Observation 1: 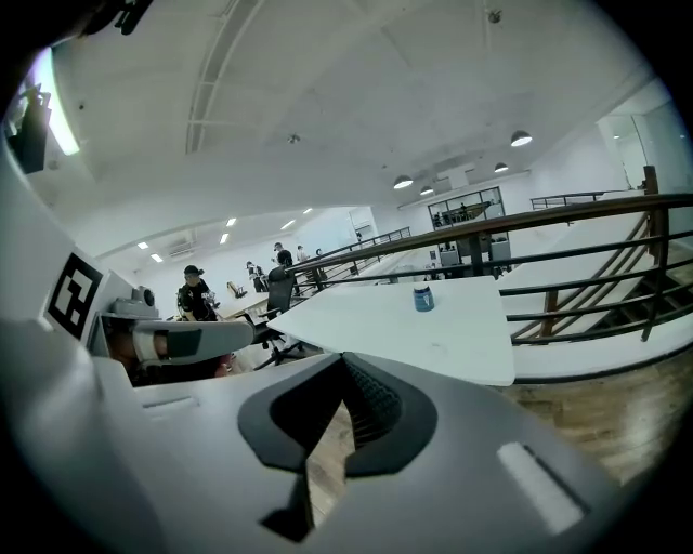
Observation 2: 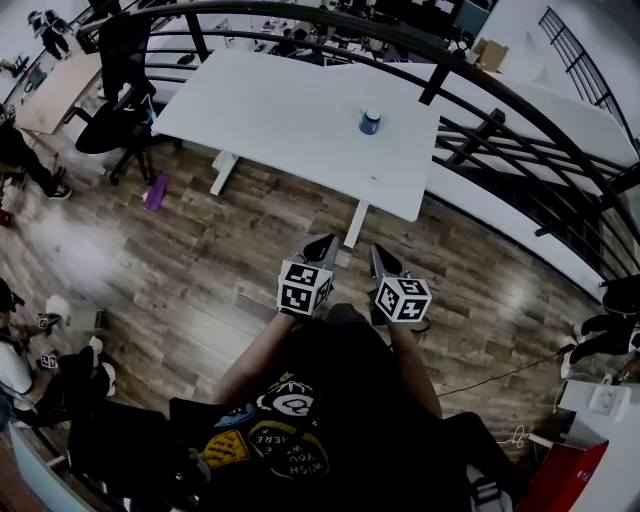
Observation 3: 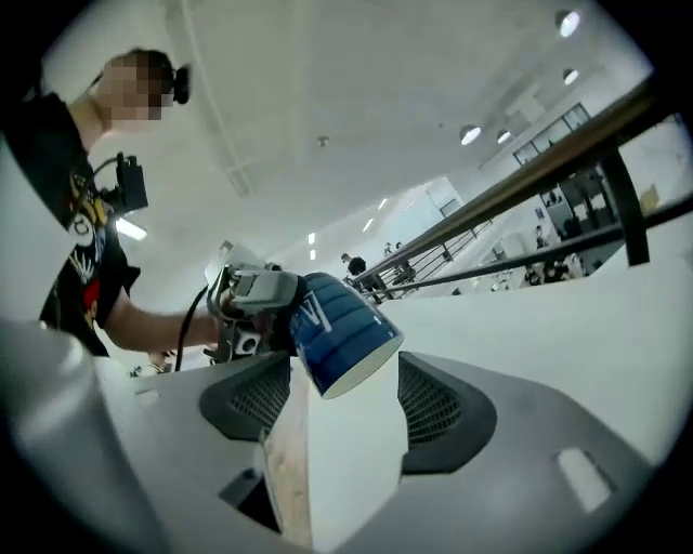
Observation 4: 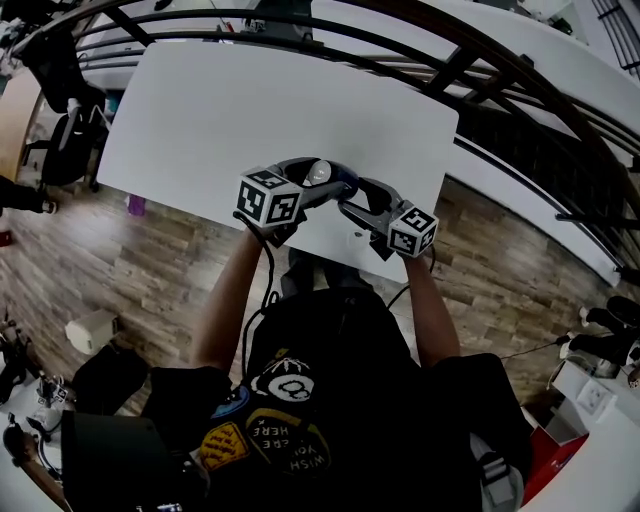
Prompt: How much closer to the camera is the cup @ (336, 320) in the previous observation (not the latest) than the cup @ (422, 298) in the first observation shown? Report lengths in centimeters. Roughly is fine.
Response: 48 cm

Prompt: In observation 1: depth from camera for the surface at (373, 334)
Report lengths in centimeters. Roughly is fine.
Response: 57 cm

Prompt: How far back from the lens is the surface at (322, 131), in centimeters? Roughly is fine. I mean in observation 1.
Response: 244 cm

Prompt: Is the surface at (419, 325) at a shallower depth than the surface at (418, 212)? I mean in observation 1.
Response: Yes

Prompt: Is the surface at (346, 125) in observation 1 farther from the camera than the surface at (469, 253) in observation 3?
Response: No

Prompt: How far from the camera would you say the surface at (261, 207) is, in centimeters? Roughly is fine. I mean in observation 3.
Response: 256 cm

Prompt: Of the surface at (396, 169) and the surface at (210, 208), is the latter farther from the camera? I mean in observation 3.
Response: No

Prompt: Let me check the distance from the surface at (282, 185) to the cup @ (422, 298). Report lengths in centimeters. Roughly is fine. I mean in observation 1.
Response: 324 cm

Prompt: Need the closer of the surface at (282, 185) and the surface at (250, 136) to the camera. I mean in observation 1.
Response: The surface at (250, 136)

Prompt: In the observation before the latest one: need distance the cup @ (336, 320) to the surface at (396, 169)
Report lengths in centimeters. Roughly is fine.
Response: 391 cm

